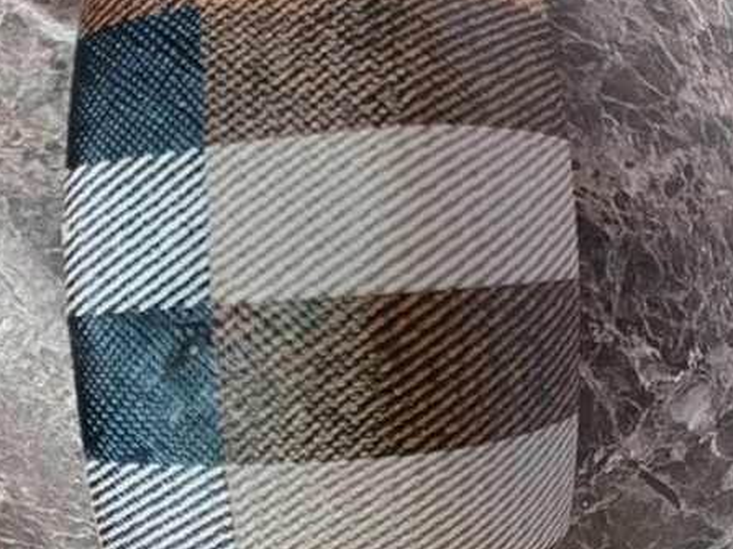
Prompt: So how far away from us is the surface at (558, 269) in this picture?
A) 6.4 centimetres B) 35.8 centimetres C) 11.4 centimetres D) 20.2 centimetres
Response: A

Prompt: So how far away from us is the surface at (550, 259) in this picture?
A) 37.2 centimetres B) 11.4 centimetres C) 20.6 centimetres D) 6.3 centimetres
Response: D

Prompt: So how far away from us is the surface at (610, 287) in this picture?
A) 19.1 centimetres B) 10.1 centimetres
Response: B

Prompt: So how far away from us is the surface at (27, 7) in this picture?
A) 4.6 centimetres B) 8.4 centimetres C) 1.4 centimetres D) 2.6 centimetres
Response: B

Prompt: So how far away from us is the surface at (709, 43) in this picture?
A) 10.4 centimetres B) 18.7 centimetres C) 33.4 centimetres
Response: A

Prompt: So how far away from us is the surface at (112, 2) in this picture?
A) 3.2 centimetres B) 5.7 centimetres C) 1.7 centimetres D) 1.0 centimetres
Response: B

